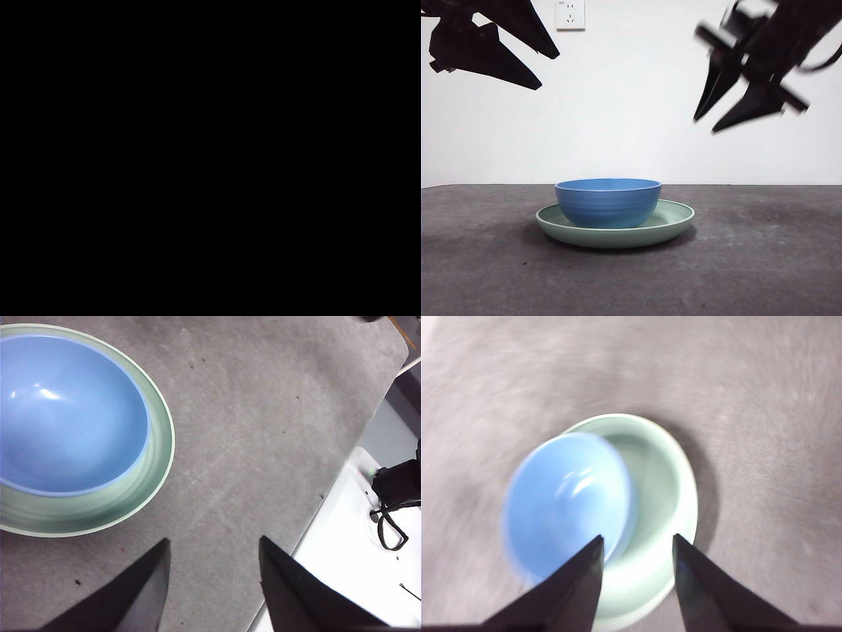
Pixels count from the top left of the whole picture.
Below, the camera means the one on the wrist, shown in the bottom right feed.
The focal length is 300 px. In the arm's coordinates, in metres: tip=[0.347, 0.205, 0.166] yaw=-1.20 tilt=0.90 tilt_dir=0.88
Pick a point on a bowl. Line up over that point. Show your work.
Bowl: pixel (569, 502)
Spot straight below the gripper: (728, 568)
Gap right in the picture ≈ -0.150 m
Gap up in the picture ≈ 0.067 m
Picture right, in the arm's axes = (cos(yaw), sin(yaw)) = (cos(-1.20), sin(-1.20)) = (0.362, -0.932)
Picture up, in the arm's axes = (-sin(yaw), cos(yaw)) = (0.932, 0.362)
Move = gap right · picture right + gap up · picture up = -0.150 · (0.362, -0.932) + 0.067 · (0.932, 0.362) = (0.008, 0.164) m
Target = tip + move = (0.347, 0.205) + (0.008, 0.164) = (0.355, 0.369) m
Length of the move = √(0.008² + 0.164²) = 0.164 m
Lined up to begin with (within 0.02 m)? 0.164 ≥ 0.02, so no
